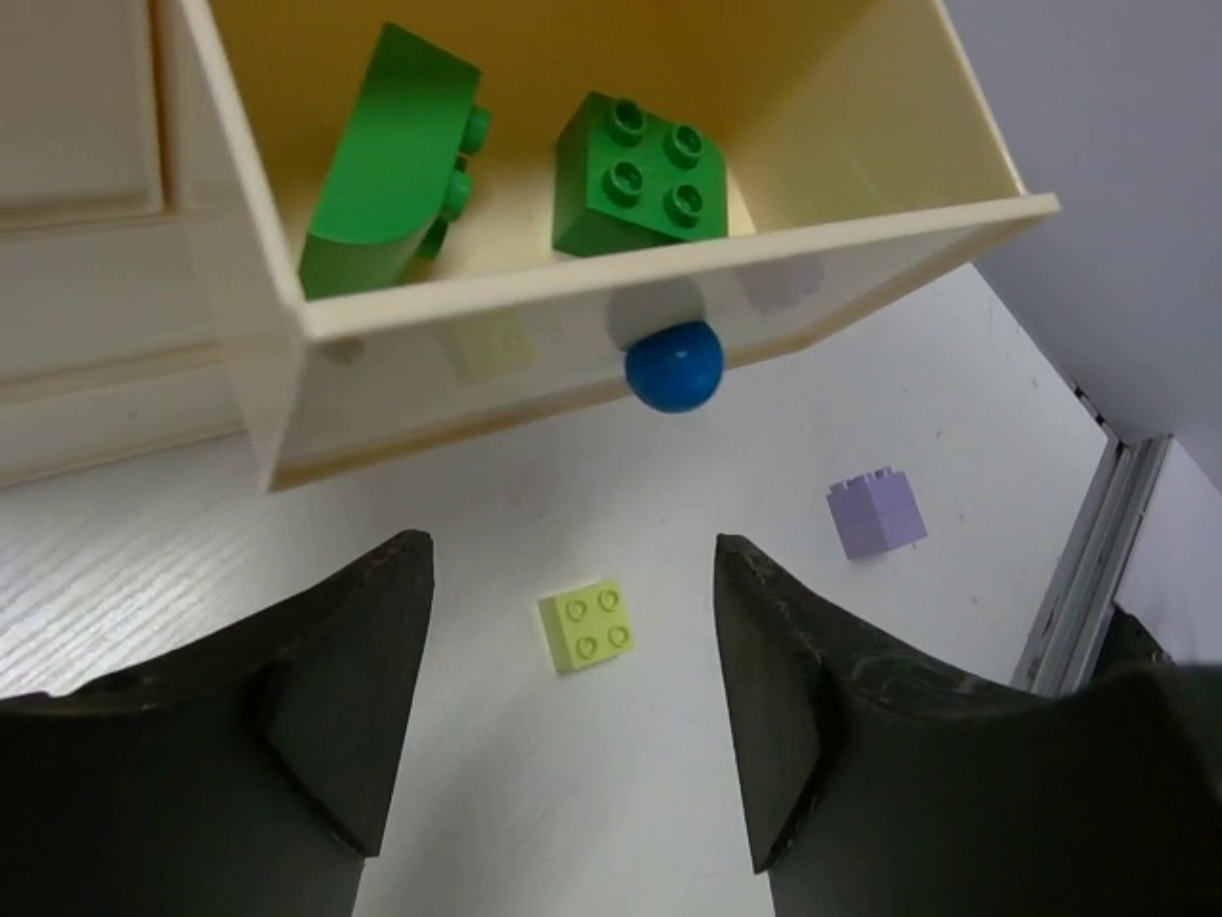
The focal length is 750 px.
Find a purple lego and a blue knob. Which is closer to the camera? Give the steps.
Purple lego: pixel (877, 514), depth ≈ 39.9 cm
Blue knob: pixel (674, 365), depth ≈ 13.5 cm
Comparison: 13.5 < 39.9
Closer to the camera: blue knob
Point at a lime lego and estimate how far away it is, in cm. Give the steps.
Position in the image: (596, 623)
Edge pixels: (547, 638), (626, 615)
Span in pixels = √((626 − 547)² + (638 − 615)²) = 82 px
Actual span ≈ 3.5 cm
Distance = focal length × actual span ÷ span in pixels = 750 × 3.5 ÷ 82 = 32.0 cm
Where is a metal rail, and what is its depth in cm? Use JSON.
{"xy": [1108, 554], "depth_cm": 53.6}
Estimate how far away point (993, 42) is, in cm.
50.4
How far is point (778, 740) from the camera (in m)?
0.094
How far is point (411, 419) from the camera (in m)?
0.134
